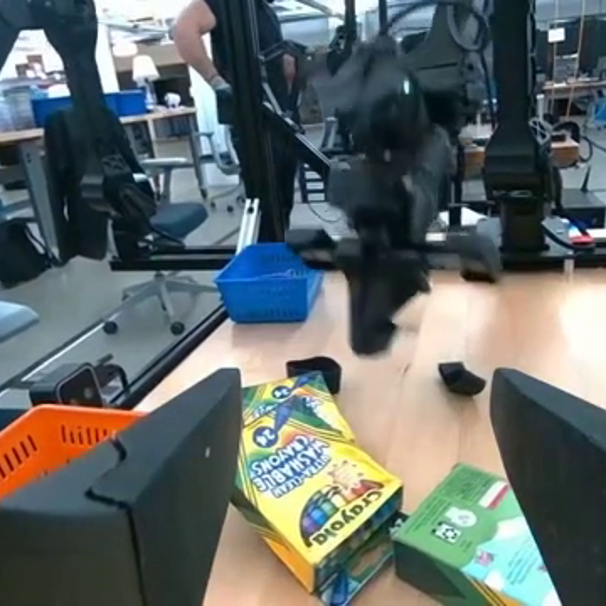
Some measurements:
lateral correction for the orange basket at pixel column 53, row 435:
7.4 inches to the left
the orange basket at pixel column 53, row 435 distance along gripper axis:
8.2 inches
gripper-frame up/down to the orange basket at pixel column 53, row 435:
6.1 inches down
